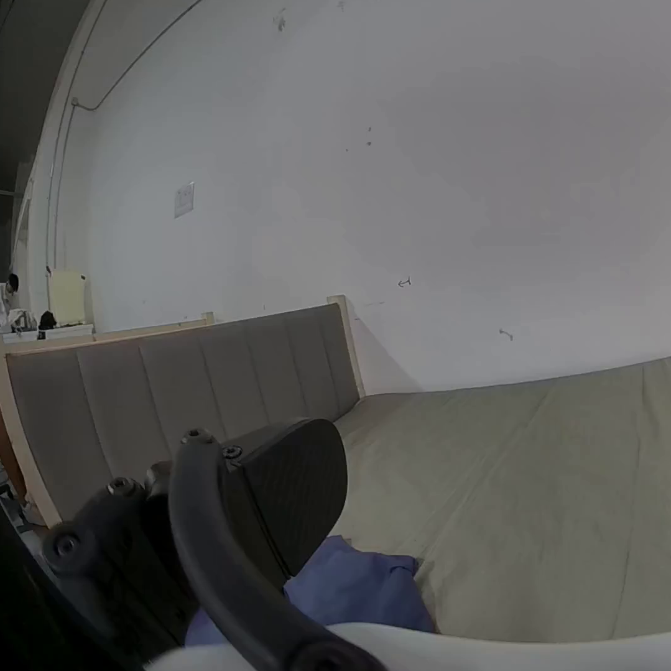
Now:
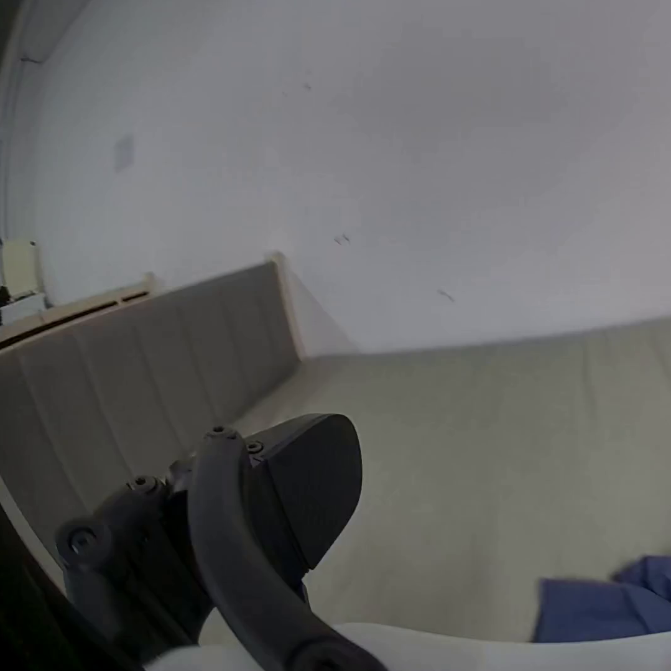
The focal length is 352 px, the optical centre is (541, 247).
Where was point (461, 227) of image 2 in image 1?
[519, 267]
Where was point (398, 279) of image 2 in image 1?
[458, 319]
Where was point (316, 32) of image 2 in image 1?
[371, 90]
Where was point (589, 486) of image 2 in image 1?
[654, 494]
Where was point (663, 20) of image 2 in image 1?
out of view
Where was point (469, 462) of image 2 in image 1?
[535, 480]
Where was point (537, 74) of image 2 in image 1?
[581, 121]
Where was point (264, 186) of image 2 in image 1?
[327, 233]
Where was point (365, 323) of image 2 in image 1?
[426, 362]
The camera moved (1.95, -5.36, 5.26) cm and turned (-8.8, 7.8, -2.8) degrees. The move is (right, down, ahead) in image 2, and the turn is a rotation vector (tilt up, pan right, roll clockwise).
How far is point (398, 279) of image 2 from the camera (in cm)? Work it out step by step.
In image 1: (458, 319)
Lens distortion: too large to triangulate
Depth ≈ 109.9 cm
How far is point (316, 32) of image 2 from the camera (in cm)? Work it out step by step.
In image 1: (371, 90)
Lens distortion: too large to triangulate
Depth ≈ 95.9 cm
